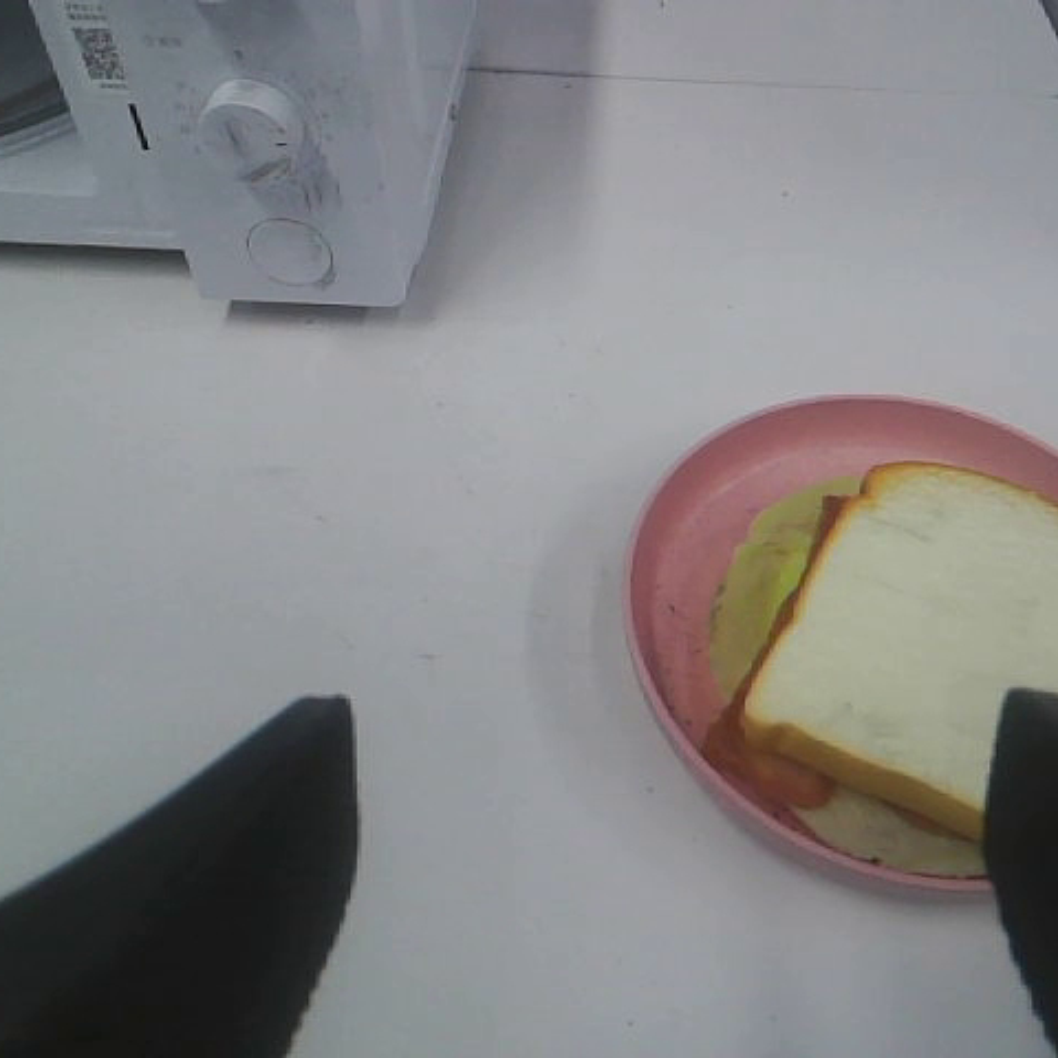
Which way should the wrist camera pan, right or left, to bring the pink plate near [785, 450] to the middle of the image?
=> right
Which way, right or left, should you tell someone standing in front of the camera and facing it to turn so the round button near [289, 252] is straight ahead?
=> right
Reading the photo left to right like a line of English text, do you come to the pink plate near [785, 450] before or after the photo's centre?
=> after
